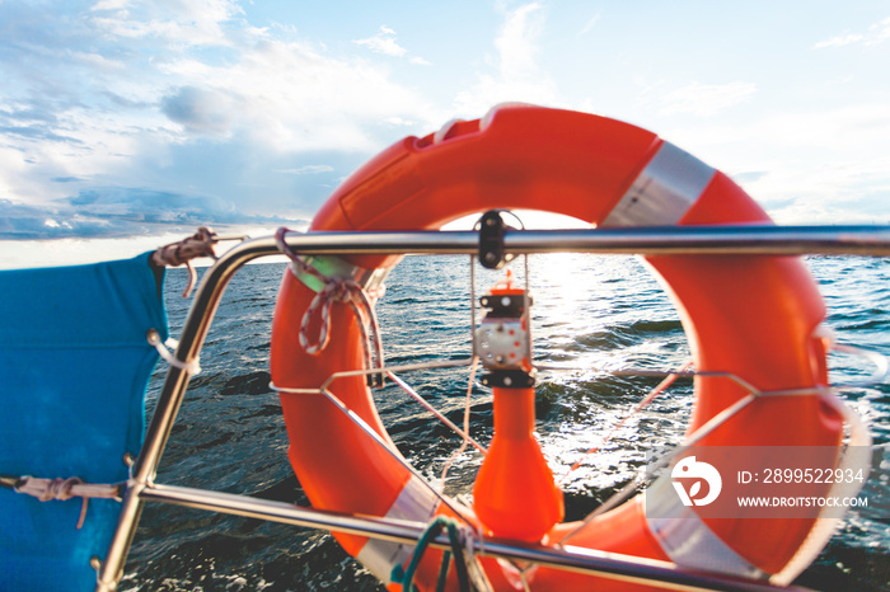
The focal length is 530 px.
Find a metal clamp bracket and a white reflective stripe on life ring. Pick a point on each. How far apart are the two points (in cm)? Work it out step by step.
Metal clamp bracket: at (492, 240), depth ≈ 49.8 cm
White reflective stripe on life ring: at (691, 535), depth ≈ 59.2 cm
Gap in the image plane ≈ 39.7 cm
Depth gap = 59.2 − 49.8 = 9.4 cm
Total distance = √(gap in the image plane² + depth gap²) = √(39.7² + 9.4²) = 40.8 cm
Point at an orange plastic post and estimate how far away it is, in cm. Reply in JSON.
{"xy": [516, 474], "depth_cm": 62.2}
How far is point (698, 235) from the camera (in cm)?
46.1
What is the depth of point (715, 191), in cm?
57.2
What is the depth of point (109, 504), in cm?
61.7
